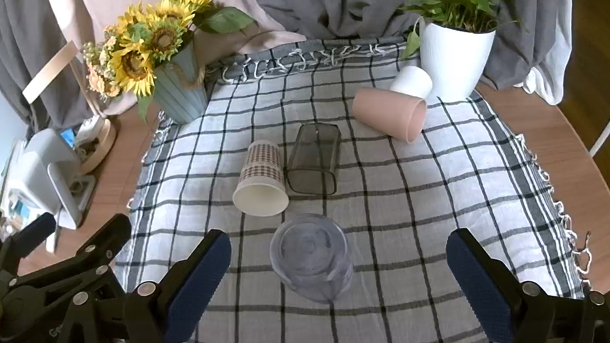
If something is placed just right of the sunflower vase in the picture, is it on the side of the sunflower vase that faces the white cup at 412,81? Return JSON. Answer: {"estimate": "yes"}
Would you be wrong to say the white cup at 412,81 is in neither the centre nor the left of the picture? Return JSON. Answer: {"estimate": "no"}
Does nudging the sunflower vase toward the right edge of the picture mean closing in on the pink cup at 389,114 sideways? Return JSON. Answer: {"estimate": "yes"}
